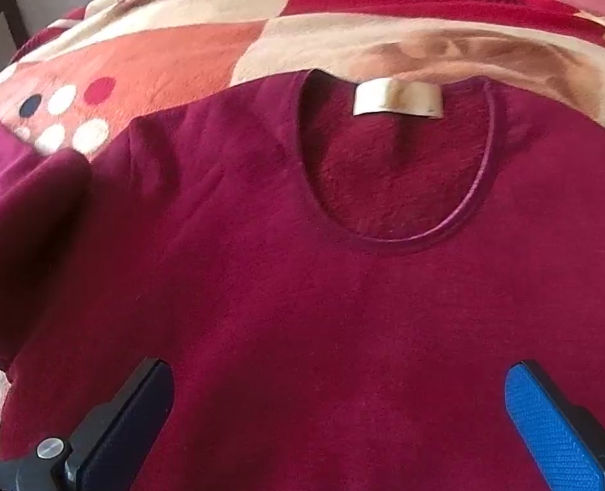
What is the depth value of the spot at pixel <453, 268>? (Unit: metres)
0.17
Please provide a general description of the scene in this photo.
A maroon garment with a rounded neckline is spread out, with a pale tag at the inside back of its collar. Beneath it is a multicoloured textile in orange, cream and red, with a cluster of dots on the left. Two gripper fingers, one dark and one with a blue face, extend into view from the lower corners.
I'd like the distance from the camera to the spot at pixel <370, 109>. (Unit: metres)
0.20
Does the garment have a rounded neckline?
Yes, the garment has a rounded neckline.
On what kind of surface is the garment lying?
A multicoloured, patterned blanket or similar textile.
Does the spot at pixel <75, 17> appear closer to the camera than the spot at pixel <466, 198> in this picture?
no
Checking: how far is the cream label near <397, 100> from my camera right now? (Unit: metres)
0.19
